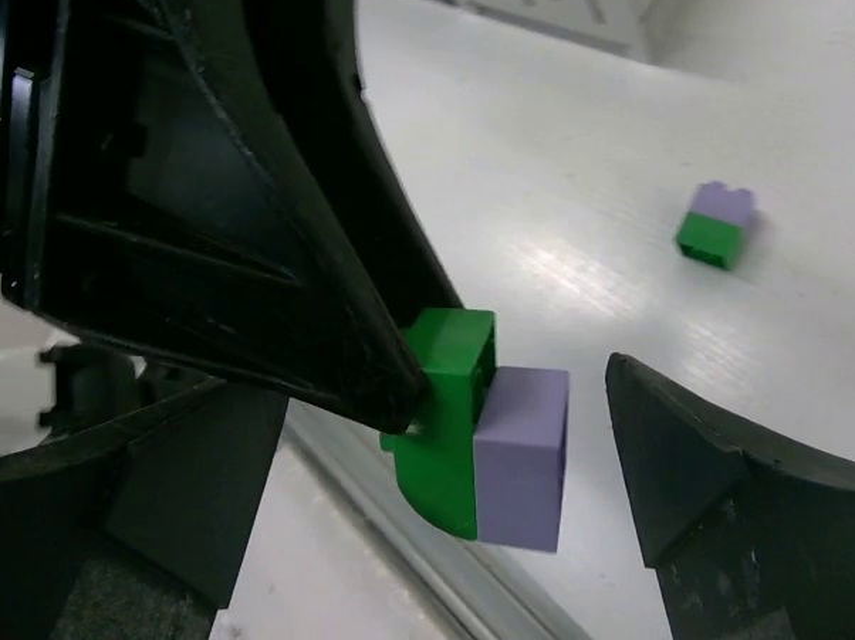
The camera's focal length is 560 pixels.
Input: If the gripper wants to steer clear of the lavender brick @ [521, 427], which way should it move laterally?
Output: Left
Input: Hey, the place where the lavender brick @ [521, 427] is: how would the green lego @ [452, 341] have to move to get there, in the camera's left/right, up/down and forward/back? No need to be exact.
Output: 2 centimeters right, then 2 centimeters down, then 1 centimeter back
